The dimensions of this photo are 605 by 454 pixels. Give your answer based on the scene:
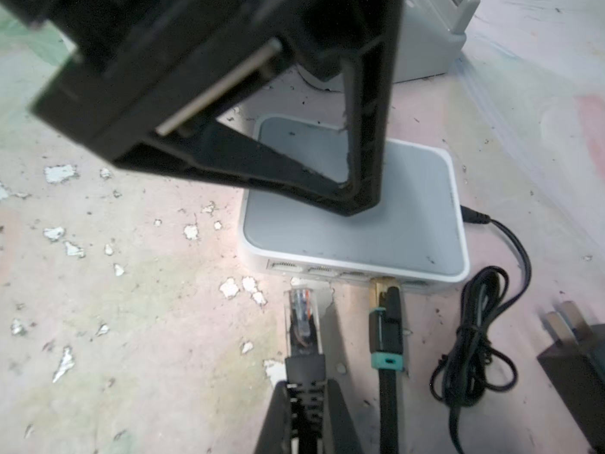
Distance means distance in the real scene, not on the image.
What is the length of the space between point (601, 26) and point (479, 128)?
0.27 m

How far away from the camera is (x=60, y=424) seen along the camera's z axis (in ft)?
0.33

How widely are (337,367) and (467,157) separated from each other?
0.500 feet

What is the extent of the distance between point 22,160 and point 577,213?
316 millimetres

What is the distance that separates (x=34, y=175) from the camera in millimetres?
132

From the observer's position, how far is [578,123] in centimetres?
23.3

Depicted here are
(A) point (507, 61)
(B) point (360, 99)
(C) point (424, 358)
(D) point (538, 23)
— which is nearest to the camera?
(B) point (360, 99)

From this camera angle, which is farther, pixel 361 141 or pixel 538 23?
pixel 538 23

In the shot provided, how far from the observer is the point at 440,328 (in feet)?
0.46

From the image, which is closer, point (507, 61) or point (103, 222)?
point (103, 222)

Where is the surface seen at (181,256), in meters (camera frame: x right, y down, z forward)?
(-0.054, 0.013, 0.130)

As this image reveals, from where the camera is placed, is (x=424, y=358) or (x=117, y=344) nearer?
(x=117, y=344)

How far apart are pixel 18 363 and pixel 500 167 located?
0.27 metres

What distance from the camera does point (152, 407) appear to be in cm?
10.6

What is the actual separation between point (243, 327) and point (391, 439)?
6.8cm

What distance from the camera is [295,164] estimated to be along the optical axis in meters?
0.09

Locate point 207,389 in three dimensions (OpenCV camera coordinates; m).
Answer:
(-0.036, 0.059, 0.112)

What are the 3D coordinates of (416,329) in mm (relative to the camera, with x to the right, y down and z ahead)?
(54, 46, 138)

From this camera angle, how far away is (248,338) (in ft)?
0.40

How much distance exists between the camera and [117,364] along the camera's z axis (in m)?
0.11

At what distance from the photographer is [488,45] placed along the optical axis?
0.827 feet

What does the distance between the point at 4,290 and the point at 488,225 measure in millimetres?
234

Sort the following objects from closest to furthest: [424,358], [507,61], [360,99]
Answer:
[360,99]
[424,358]
[507,61]
